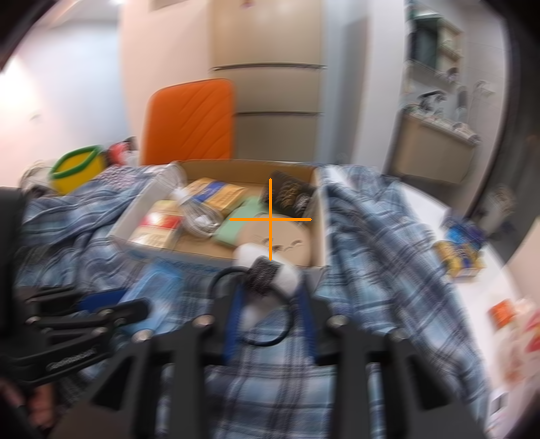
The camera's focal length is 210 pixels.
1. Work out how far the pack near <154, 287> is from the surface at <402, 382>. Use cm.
17.9
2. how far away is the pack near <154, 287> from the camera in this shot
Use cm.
15.3
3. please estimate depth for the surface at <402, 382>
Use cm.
4.0
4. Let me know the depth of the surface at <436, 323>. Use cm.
13.1
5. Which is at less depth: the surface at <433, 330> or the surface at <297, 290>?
surface at <297, 290>
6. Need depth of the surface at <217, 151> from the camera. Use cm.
54.4
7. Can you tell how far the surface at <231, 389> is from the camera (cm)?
11.2
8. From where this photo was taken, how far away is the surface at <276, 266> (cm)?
10.9
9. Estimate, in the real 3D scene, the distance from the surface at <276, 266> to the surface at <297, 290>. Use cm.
1.7
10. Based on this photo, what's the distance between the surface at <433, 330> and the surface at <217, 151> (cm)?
59.8
